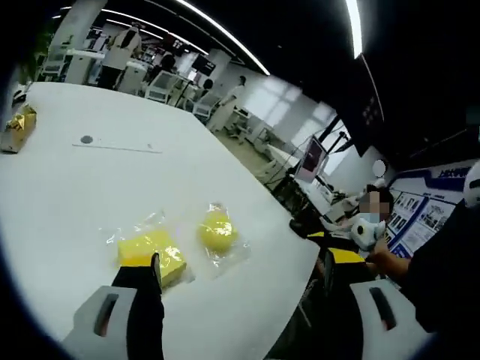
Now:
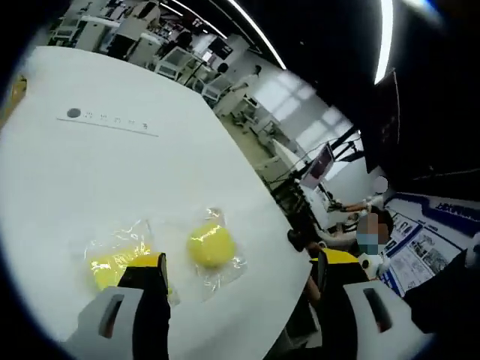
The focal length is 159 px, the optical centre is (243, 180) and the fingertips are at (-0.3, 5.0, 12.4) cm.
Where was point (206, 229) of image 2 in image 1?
[211, 219]
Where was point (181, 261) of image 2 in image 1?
[192, 245]
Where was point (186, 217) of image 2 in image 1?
[192, 212]
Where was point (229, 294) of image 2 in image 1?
[239, 273]
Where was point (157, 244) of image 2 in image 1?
[170, 232]
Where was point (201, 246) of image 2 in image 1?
[208, 232]
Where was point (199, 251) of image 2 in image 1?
[207, 237]
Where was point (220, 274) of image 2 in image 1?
[228, 255]
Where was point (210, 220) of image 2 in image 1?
[213, 212]
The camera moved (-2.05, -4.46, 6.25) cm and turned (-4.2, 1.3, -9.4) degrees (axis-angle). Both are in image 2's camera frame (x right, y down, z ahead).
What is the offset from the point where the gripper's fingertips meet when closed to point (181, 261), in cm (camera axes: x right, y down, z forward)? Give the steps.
Same point in image 1: (192, 245)
Lens distortion: too large to triangulate
Estimated depth ≈ 22.0 cm
Right of the camera ≈ -9.9 cm
Down from the camera ≈ 13.2 cm
Offset = (right, down, depth) - fingertips = (-9.9, 13.2, 22.0) - (-0.3, 5.0, 12.4) = (-9.6, 8.2, 9.6) cm
Between the fingers? no
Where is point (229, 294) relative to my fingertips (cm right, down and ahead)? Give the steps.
Same point in image 1: (239, 273)
Lens distortion: too large to triangulate
Estimated depth ≈ 23.4 cm
Right of the camera ≈ -2.4 cm
Down from the camera ≈ 20.8 cm
Offset = (right, down, depth) - fingertips = (-2.4, 20.8, 23.4) - (-0.3, 5.0, 12.4) = (-2.1, 15.8, 11.0) cm
Between the fingers? no
